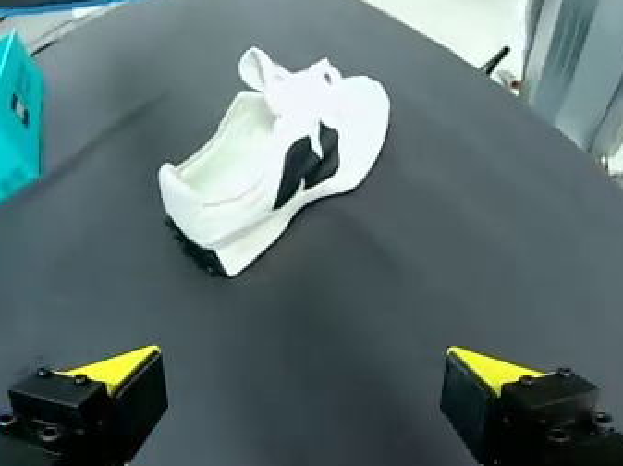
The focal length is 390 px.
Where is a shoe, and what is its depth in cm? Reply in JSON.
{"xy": [298, 141], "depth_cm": 35.0}
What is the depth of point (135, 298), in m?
0.363
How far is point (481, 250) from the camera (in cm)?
36.1
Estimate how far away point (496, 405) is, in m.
0.077
